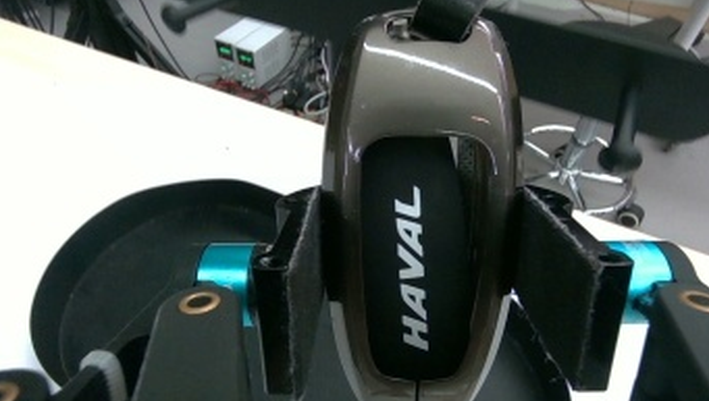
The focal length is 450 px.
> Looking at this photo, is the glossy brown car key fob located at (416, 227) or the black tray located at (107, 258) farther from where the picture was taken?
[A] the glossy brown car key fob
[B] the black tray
B
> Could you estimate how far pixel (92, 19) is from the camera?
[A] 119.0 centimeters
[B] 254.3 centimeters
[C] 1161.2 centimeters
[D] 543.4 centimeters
A
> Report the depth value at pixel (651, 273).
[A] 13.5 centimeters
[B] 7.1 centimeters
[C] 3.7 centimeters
B
